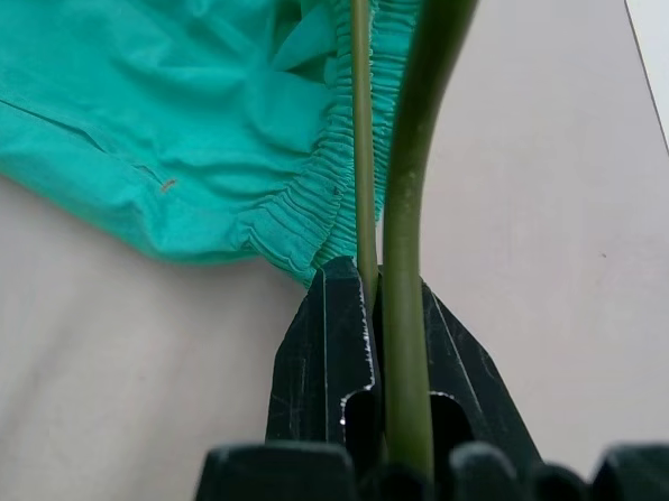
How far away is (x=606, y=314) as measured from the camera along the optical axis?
9.61 inches

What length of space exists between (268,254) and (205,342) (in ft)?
0.232

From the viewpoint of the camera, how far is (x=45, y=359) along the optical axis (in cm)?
16.0

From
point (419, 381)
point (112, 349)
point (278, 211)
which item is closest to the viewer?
point (419, 381)

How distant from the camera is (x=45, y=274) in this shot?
0.161 meters

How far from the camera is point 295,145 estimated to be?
5.69 inches

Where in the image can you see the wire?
(363, 128)

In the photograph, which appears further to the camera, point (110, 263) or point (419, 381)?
point (110, 263)

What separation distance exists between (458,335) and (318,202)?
0.059 m

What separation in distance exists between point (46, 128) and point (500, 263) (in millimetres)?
202

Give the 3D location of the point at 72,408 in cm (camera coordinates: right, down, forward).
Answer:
(-9.6, 5.8, 16.1)

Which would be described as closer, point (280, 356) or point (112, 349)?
point (280, 356)

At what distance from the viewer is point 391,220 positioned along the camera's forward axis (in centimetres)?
6.8

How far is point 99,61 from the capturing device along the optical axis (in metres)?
0.151

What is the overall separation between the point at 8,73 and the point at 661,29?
1.183 feet

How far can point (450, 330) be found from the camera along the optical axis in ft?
0.230

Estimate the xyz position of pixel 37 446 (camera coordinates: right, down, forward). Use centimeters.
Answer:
(-10.7, 7.1, 15.7)

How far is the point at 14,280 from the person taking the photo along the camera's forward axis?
0.517ft
